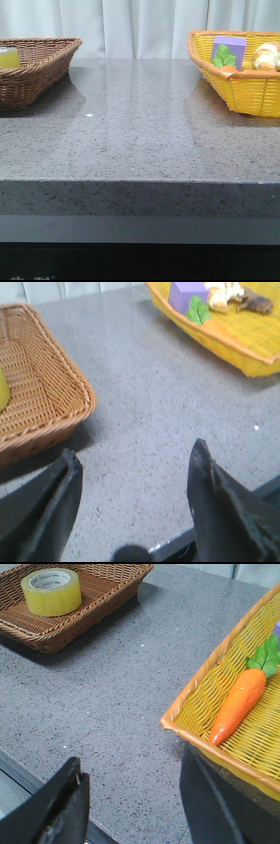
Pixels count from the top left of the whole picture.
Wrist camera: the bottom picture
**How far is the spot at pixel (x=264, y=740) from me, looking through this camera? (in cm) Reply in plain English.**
The camera sees the spot at pixel (x=264, y=740) at a depth of 37.5 centimeters.

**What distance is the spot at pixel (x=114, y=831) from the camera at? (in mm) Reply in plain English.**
From where the picture was taken, the spot at pixel (x=114, y=831) is about 303 millimeters away.

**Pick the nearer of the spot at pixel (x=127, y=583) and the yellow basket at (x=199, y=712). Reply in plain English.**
Of the spot at pixel (x=127, y=583) and the yellow basket at (x=199, y=712), the camera is closer to the yellow basket at (x=199, y=712).

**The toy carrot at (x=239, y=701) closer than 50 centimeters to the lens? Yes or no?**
Yes

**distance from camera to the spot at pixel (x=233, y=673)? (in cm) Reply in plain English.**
The spot at pixel (x=233, y=673) lies at roughly 42.6 centimeters from the camera.

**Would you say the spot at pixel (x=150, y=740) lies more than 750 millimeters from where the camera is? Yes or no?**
No

